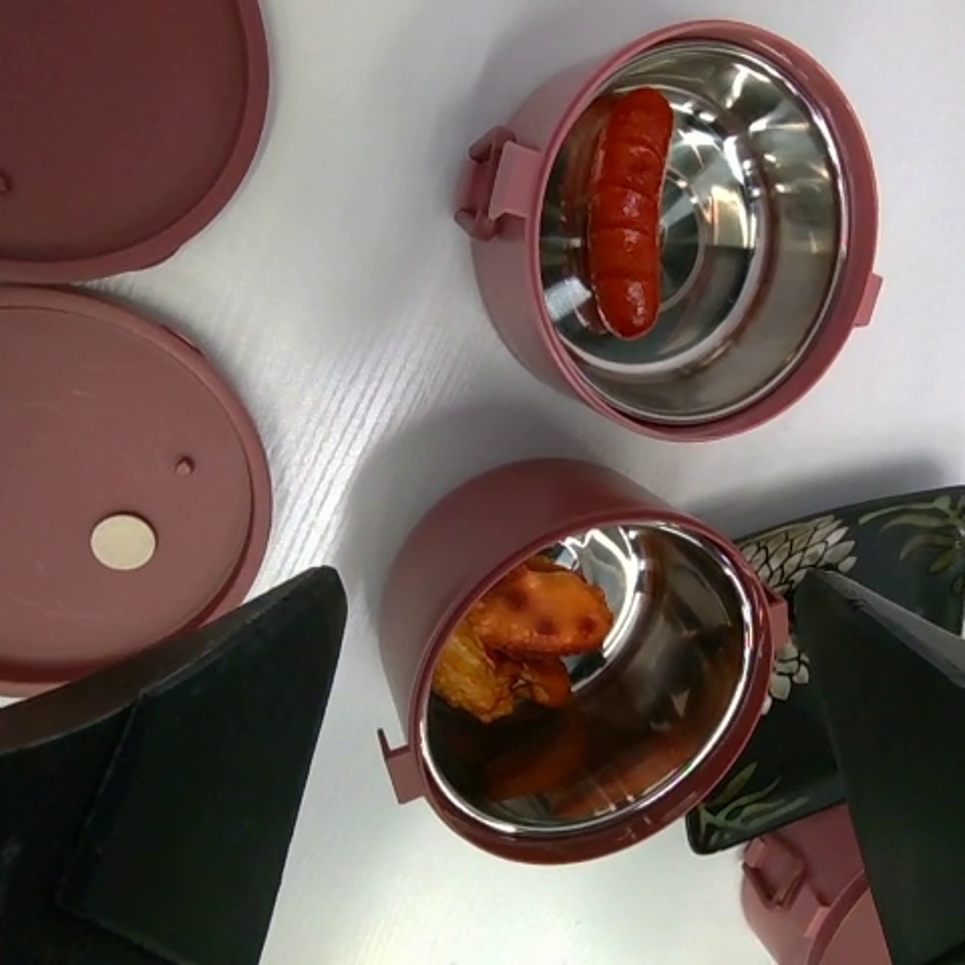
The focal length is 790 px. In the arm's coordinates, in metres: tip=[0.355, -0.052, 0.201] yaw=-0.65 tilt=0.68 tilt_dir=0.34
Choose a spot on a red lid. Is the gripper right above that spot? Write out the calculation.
Red lid: pixel (103, 121)
Where the gripper would land: (388, 404)
Error right in the image ~ -0.085 m
Error up in the image ~ 0.099 m
Image right, in the arm's axes = (cos(yaw), sin(yaw)) = (cos(-0.65), sin(-0.65)) = (0.796, -0.605)
Image up, in the arm's axes = (-sin(yaw), cos(yaw)) = (0.605, 0.796)
Move = error right * image right + error up * image up = -0.085 * (0.796, -0.605) + 0.099 * (0.605, 0.796) = (-0.008, 0.130) m
Goal = tip + move = (0.355, -0.052) + (-0.008, 0.130) = (0.347, 0.078) m
Distance to move = sqrt((-0.008)**2 + 0.130**2) = 0.130 m
Lined up (within 0.02 m)? 0.130 >= 0.02, so no
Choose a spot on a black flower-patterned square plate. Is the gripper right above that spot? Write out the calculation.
Black flower-patterned square plate: pixel (901, 547)
Where the gripper would land: (388, 404)
Error right in the image ~ 0.268 m
Error up in the image ~ -0.095 m
Image right, in the arm's axes = (cos(yaw), sin(yaw)) = (cos(-0.65), sin(-0.65)) = (0.796, -0.605)
Image up, in the arm's axes = (-sin(yaw), cos(yaw)) = (0.605, 0.796)
Move = error right * image right + error up * image up = 0.268 * (0.796, -0.605) + (-0.095) * (0.605, 0.796) = (0.156, -0.238) m
Goal = tip + move = (0.355, -0.052) + (0.156, -0.238) = (0.511, -0.290) m
Distance to move = sqrt(0.156**2 + (-0.238)**2) = 0.285 m
Lined up (within 0.02 m)? 0.285 >= 0.02, so no
